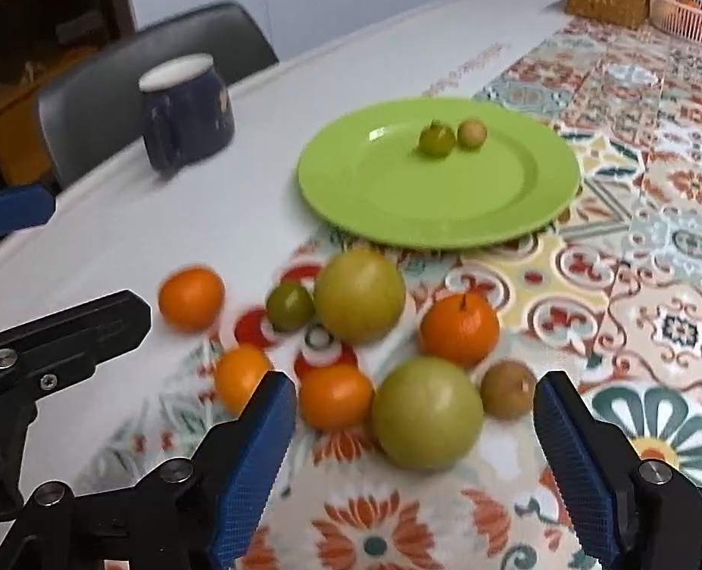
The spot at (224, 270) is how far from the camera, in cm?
around 31.5 centimeters
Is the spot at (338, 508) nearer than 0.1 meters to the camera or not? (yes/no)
no
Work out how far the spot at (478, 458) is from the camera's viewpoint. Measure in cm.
around 20.2 centimeters
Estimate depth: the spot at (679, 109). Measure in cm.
around 43.0 centimeters
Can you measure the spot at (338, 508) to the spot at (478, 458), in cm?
around 6.9 centimeters
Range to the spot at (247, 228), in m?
around 0.345 meters
